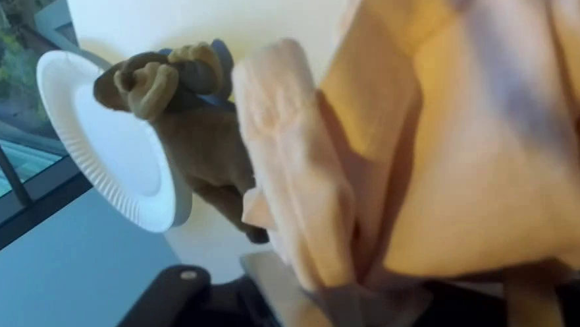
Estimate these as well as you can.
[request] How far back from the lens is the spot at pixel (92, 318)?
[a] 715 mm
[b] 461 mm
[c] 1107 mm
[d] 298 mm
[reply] c
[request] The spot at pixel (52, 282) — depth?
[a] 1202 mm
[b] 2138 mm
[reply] a
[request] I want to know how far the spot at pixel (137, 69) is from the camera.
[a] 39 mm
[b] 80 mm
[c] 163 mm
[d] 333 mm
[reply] d
